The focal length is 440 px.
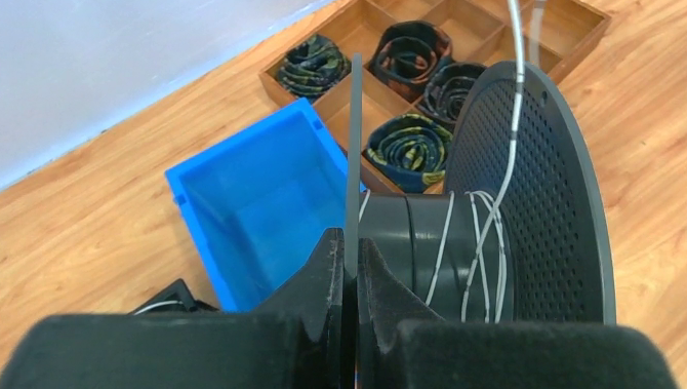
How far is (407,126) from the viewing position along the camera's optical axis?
0.479 m

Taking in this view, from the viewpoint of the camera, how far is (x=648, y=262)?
1.440 feet

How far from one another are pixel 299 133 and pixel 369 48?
8.12 inches

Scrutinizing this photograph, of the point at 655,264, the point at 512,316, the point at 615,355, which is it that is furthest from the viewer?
the point at 655,264

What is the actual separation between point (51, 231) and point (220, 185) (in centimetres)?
24.1

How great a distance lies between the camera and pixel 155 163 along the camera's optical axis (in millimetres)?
558

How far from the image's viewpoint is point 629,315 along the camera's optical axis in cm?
42.0

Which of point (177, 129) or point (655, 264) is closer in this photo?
point (655, 264)

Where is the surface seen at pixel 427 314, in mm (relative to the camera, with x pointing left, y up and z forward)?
(-16, -22, 82)

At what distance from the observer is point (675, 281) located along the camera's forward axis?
1.404ft

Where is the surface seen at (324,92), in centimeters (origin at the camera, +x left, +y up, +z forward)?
(2.2, 11.9, 51.9)

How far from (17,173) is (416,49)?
531mm

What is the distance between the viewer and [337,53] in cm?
51.0

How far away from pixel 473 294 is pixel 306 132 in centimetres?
32.4

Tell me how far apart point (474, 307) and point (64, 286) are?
501 mm

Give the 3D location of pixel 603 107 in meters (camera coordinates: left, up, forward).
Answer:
(-0.312, 0.105, 0.520)

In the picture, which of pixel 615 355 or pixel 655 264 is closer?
pixel 615 355

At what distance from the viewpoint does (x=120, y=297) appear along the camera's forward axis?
48.9cm

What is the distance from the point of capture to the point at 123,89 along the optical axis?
578mm

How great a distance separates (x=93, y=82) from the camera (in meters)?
0.546

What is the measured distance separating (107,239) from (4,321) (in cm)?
13.4

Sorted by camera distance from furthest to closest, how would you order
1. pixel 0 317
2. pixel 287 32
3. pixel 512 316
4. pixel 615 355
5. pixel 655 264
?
pixel 287 32
pixel 0 317
pixel 655 264
pixel 512 316
pixel 615 355

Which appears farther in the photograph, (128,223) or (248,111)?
(248,111)
